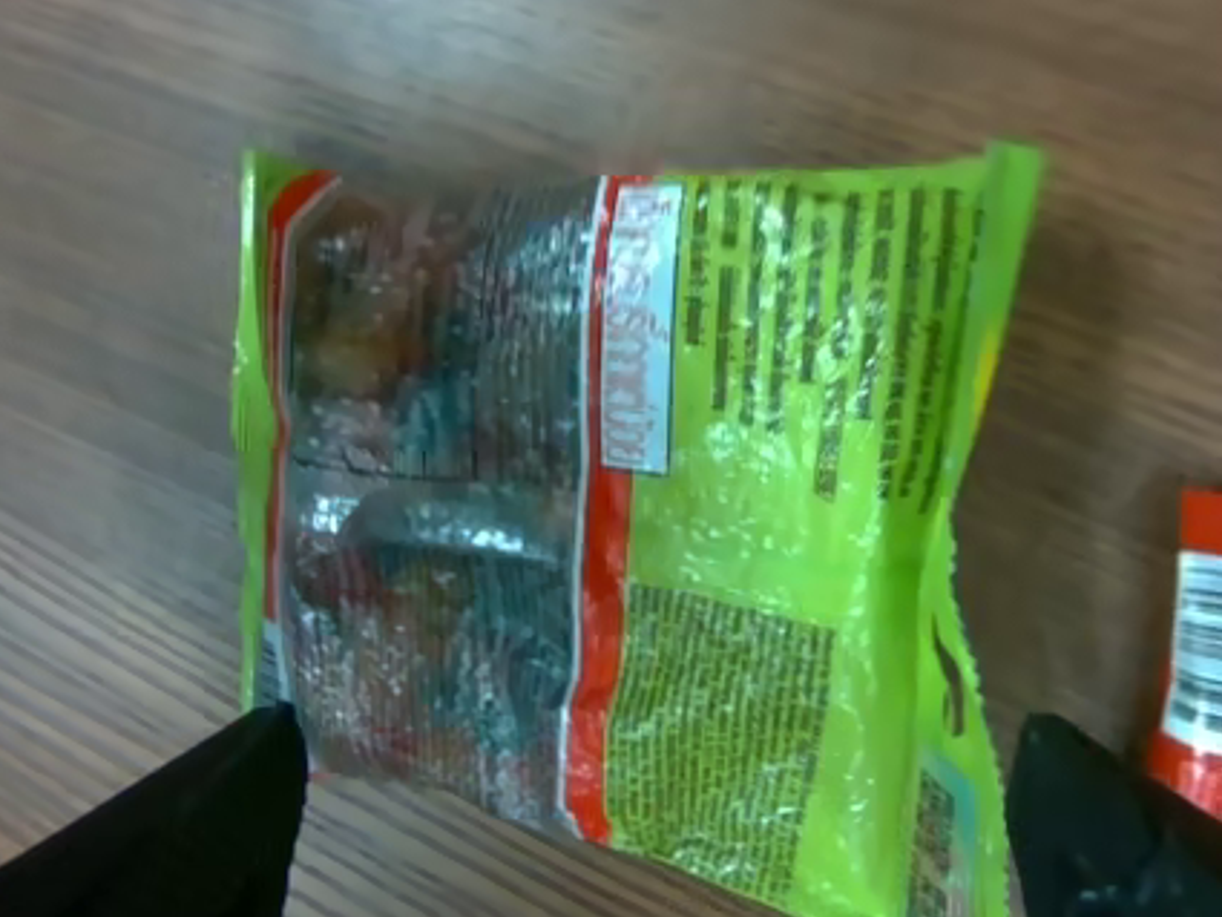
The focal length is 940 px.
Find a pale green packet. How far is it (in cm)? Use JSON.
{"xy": [616, 389], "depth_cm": 15.8}
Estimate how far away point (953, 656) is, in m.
0.14
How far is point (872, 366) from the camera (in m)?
0.14
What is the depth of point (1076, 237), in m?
0.16
